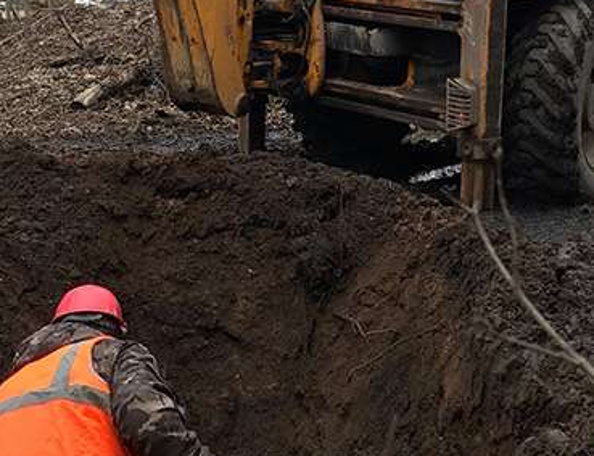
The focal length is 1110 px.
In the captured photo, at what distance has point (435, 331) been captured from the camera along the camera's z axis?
17.8 feet

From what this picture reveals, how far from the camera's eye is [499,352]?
4.76 meters

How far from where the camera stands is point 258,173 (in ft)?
22.3

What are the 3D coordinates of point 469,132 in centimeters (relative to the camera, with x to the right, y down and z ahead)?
(99, -55, 634)

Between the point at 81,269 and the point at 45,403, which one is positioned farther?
the point at 81,269

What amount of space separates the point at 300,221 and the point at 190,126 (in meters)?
3.34

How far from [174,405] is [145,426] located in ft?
0.41

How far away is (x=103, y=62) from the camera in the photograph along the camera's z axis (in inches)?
439

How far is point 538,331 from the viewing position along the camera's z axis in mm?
4815

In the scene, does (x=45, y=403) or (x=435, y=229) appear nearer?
(x=45, y=403)

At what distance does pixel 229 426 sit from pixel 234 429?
33 millimetres

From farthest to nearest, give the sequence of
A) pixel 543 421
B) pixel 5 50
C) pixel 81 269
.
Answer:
pixel 5 50 → pixel 81 269 → pixel 543 421

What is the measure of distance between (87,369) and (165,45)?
11.9 ft

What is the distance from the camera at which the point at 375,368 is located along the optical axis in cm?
562

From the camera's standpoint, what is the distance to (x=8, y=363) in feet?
18.0

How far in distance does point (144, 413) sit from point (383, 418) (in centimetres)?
221

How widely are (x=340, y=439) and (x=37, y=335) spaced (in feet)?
7.14

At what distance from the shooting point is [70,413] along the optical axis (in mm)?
3412

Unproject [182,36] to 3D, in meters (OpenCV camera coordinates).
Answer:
(-0.69, -1.15, 6.67)

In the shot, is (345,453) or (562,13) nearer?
(345,453)

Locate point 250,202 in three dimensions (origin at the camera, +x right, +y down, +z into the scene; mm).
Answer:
(-280, -155, 6651)

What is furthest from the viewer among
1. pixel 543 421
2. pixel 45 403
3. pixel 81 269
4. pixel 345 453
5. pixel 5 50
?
pixel 5 50

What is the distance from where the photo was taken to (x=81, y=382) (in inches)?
137
